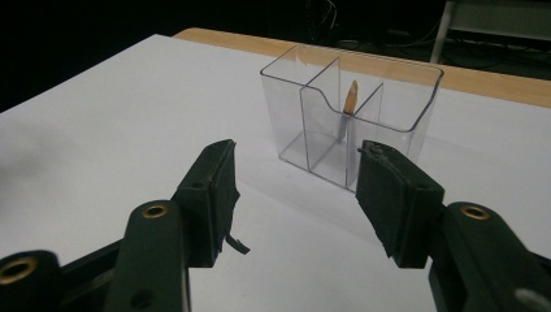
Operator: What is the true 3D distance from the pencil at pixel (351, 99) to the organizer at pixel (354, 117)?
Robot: 0.7 in
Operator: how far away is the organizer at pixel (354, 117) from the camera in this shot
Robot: 7.8 in
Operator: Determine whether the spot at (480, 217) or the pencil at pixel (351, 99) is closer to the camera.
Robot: the spot at (480, 217)
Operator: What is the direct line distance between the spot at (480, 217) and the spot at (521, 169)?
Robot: 10.0 in
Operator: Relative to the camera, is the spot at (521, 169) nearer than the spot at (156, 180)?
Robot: yes
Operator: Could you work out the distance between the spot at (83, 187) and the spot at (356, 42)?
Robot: 77.7 in
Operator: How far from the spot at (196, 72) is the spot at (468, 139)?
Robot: 16.0 in
